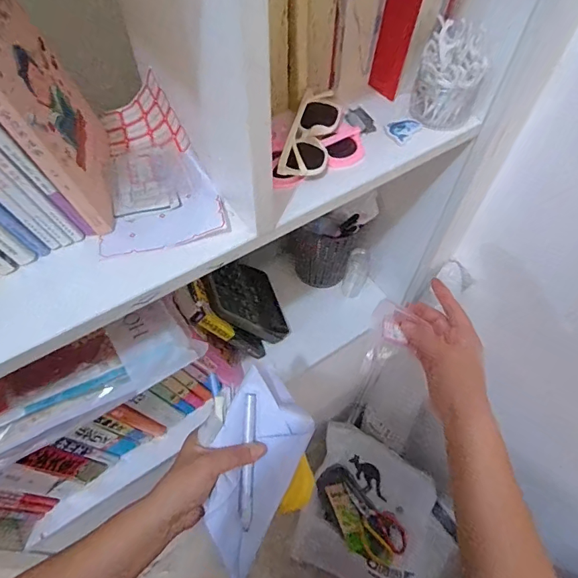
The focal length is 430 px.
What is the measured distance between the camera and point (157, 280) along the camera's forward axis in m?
0.374

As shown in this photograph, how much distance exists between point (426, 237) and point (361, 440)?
0.685 metres

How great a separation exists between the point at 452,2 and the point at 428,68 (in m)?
0.078

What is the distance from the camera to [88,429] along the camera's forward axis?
578 mm

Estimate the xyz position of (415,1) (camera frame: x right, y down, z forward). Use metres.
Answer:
(0.133, -0.302, 0.448)

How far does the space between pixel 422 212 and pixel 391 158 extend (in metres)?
0.223

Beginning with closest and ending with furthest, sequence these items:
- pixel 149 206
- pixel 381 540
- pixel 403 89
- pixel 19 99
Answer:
pixel 19 99 → pixel 149 206 → pixel 403 89 → pixel 381 540

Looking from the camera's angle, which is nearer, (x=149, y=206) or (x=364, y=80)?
(x=149, y=206)

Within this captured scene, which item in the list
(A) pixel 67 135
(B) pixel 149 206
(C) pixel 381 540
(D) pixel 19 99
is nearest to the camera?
(D) pixel 19 99

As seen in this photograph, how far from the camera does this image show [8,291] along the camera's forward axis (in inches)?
14.24

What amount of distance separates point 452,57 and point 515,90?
96mm

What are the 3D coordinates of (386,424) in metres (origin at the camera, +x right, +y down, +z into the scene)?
(0.269, 0.374, 1.175)

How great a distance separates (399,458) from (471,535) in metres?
0.791

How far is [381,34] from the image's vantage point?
0.502m

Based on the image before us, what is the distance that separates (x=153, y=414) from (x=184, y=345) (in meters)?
0.219

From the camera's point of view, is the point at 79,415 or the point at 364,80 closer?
the point at 79,415

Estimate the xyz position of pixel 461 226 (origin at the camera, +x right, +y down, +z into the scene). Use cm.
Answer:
(27.5, -9.9, 68.1)

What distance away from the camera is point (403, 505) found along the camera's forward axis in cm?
109.9

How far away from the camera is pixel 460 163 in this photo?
0.566m

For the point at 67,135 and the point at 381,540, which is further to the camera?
the point at 381,540

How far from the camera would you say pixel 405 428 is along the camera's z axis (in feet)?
3.819

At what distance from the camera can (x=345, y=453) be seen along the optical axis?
45.15 inches

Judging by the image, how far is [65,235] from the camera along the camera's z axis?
0.382 meters
